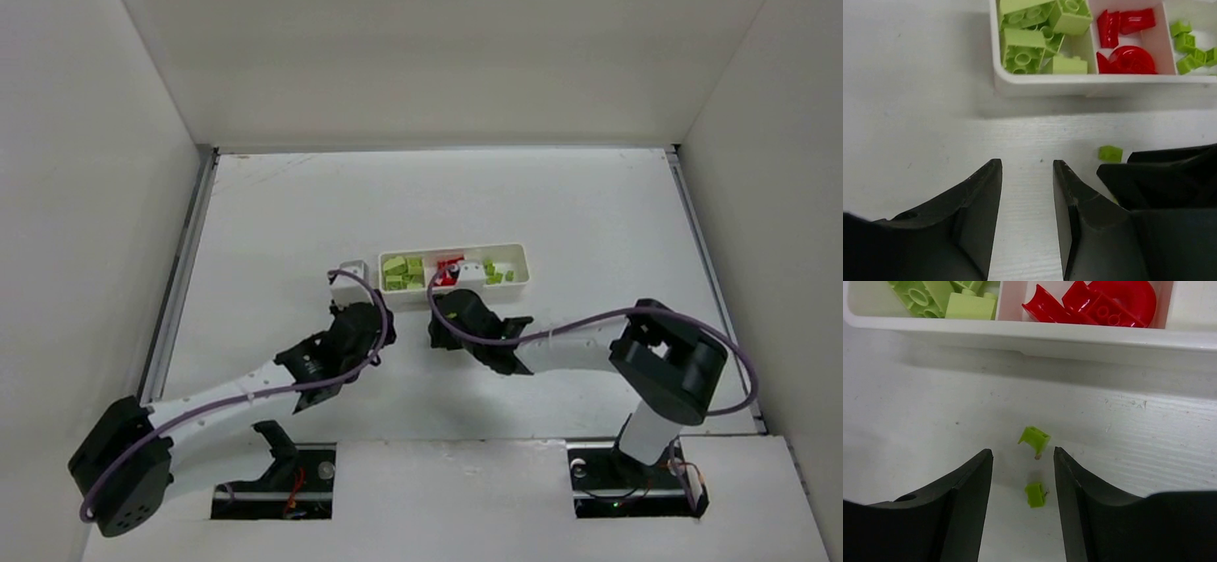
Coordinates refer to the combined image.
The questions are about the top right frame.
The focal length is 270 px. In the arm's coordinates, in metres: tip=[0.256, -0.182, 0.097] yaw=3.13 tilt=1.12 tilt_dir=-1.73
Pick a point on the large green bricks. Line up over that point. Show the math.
Large green bricks: at (1034, 26)
Spot straight below the gripper: (1003, 176)
Offset right in the image ≈ 0.019 m
Offset up in the image ≈ 0.127 m
Image right, in the arm's axes = (cos(yaw), sin(yaw)) = (cos(3.13), sin(3.13)) = (-1.000, 0.012)
Image up, in the arm's axes = (-sin(yaw), cos(yaw)) = (-0.012, -1.000)
Move = offset right · image right + offset up · image up = 0.019 · (-1.000, 0.012) + 0.127 · (-0.012, -1.000) = (-0.021, -0.127) m
Target = tip + move = (0.256, -0.182) + (-0.021, -0.127) = (0.235, -0.309) m
Length of the move = √((-0.021)² + (-0.127)²) = 0.129 m
Lined up already (within 0.02 m)? 0.129 ≥ 0.02, so no
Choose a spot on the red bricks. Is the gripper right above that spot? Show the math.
Red bricks: at (1131, 59)
Spot straight below the gripper: (1003, 176)
Offset right in the image ≈ 0.118 m
Offset up in the image ≈ 0.111 m
Image right, in the arm's axes = (cos(yaw), sin(yaw)) = (cos(3.13), sin(3.13)) = (-1.000, 0.012)
Image up, in the arm's axes = (-sin(yaw), cos(yaw)) = (-0.012, -1.000)
Move = offset right · image right + offset up · image up = 0.118 · (-1.000, 0.012) + 0.111 · (-0.012, -1.000) = (-0.119, -0.110) m
Target = tip + move = (0.256, -0.182) + (-0.119, -0.110) = (0.137, -0.292) m
Length of the move = √((-0.119)² + (-0.110)²) = 0.162 m
Lined up (within 0.02 m)? 0.162 ≥ 0.02, so no
